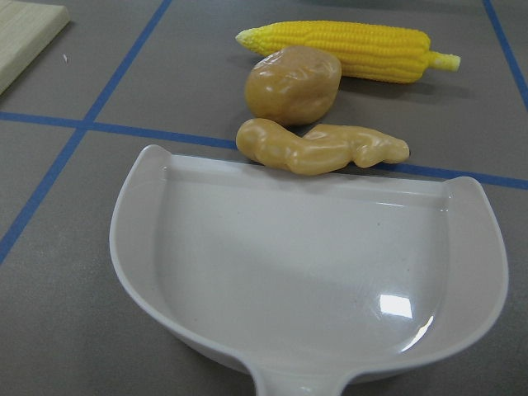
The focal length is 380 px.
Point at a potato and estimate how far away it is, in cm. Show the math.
Pixel: (292, 86)
Edges: (251, 71), (334, 99)
Span in the image = √((334 − 251)² + (99 − 71)²) = 88 px
True span ≈ 7.3 cm
Distance = focal length × true span ÷ span in the image = 380 × 7.3 ÷ 88 = 31.5 cm
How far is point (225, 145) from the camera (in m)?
0.32
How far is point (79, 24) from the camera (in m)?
0.43
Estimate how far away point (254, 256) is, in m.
0.26
